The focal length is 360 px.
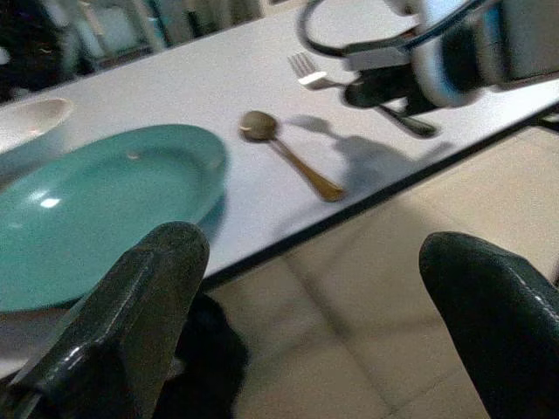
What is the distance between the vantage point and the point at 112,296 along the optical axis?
0.207 feet

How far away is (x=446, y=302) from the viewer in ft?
0.29

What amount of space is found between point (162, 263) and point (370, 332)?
870 mm

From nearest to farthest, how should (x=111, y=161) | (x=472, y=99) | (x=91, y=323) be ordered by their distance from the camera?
(x=91, y=323) < (x=472, y=99) < (x=111, y=161)

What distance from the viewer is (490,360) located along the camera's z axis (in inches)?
2.82

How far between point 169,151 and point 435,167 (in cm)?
23.8

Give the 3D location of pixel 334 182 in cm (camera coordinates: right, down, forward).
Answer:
(4.0, -2.1, 28.9)

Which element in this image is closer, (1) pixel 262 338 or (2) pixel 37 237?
(2) pixel 37 237

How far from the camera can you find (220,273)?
23.3cm

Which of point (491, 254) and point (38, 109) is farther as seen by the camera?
point (38, 109)

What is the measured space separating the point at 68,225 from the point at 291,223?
0.612 ft

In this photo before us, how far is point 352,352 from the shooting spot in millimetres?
840

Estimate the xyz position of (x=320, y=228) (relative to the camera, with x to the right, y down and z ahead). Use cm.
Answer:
(2.6, 1.4, 25.6)

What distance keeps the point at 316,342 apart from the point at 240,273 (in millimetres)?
690

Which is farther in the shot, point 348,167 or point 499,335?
point 348,167

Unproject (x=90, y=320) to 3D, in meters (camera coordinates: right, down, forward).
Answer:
(-0.032, 0.019, 0.059)

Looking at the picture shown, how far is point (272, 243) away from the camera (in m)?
0.24

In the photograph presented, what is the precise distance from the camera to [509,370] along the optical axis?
0.218ft

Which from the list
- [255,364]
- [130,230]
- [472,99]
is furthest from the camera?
[255,364]

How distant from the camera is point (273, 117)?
38.1 cm

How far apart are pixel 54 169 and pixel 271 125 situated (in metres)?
0.21

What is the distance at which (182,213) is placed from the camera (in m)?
0.28

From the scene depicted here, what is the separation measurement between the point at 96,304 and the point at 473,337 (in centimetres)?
7.7
